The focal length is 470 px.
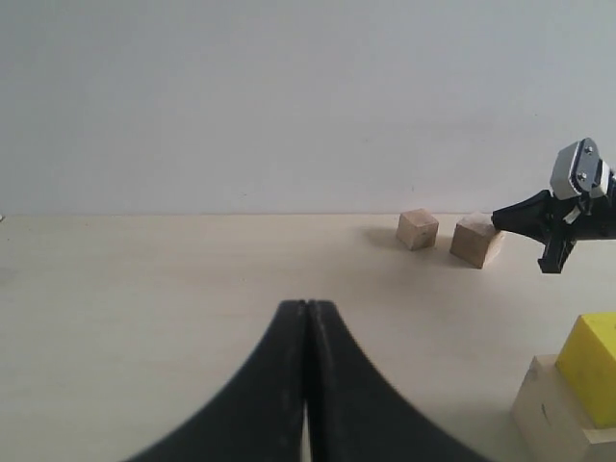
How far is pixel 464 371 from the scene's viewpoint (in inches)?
19.31

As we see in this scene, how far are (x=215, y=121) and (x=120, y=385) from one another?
13.51 inches

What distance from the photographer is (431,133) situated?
0.673 metres

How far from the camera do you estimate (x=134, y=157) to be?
660 millimetres

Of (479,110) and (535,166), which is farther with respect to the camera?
(535,166)

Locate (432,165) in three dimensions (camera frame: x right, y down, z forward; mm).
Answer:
(187, -66, 703)

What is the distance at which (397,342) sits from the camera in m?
0.520

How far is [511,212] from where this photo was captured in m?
0.560

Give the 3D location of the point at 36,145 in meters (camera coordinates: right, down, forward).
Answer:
(-0.361, -0.085, 0.640)

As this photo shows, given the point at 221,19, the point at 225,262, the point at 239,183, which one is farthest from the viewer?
the point at 239,183

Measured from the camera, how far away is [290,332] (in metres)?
0.097

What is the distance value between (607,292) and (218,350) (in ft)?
1.599

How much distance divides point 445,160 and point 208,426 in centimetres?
67.8

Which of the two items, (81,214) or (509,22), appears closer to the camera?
(509,22)

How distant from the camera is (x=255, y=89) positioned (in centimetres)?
61.8

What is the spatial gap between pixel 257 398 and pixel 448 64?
61.7 centimetres

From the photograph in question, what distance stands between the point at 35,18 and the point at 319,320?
1.974 feet

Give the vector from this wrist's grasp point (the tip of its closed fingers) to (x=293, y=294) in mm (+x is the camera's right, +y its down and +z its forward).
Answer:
(-18, 71, 458)

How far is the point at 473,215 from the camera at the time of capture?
659mm

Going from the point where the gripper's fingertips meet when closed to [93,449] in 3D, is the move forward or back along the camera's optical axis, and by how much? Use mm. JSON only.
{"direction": "forward", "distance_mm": 287}

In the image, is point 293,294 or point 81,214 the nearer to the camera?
point 293,294

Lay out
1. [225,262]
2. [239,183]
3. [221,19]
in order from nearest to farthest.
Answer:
[221,19], [225,262], [239,183]

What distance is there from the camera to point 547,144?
69.9 centimetres

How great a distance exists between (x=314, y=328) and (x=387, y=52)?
561mm

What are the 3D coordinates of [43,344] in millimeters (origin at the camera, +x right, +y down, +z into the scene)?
(-274, 140, 500)

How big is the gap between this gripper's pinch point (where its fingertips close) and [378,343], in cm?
42.1

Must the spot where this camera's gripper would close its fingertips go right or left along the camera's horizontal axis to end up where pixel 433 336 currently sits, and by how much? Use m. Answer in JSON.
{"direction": "right", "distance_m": 0.140}
